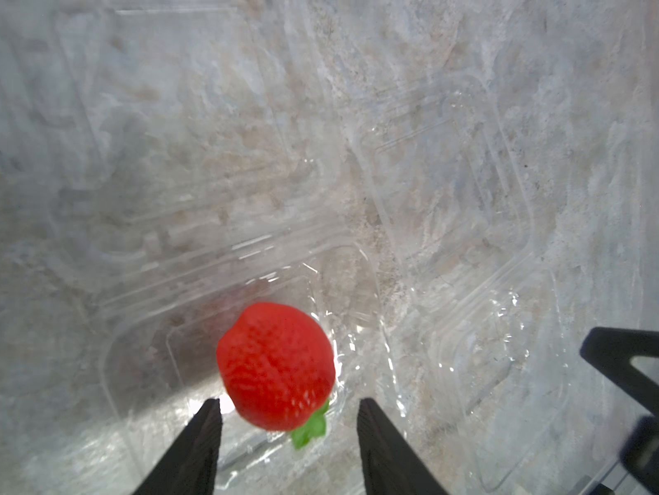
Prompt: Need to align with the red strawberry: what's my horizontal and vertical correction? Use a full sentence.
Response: For the TCP to aim directly at the red strawberry, the required in-plane correction is 0.2 inches to the left and 0.7 inches up.

